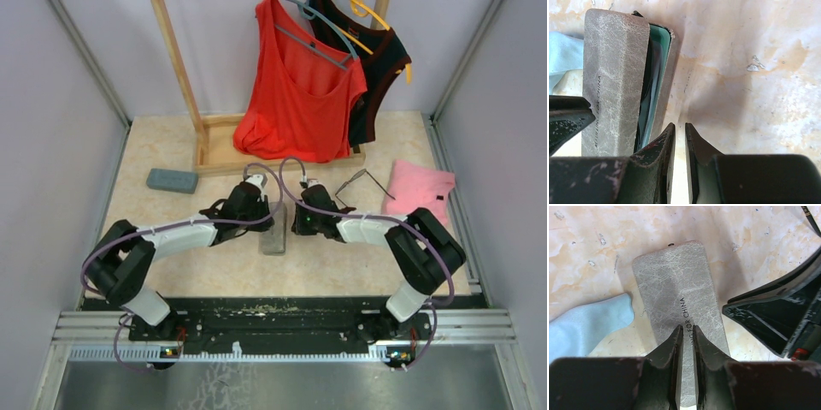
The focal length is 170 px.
lateral correction for the light blue cloth seen at (564,55)	left
axial distance tip to the light blue cloth seen at (564,55)	69 millimetres
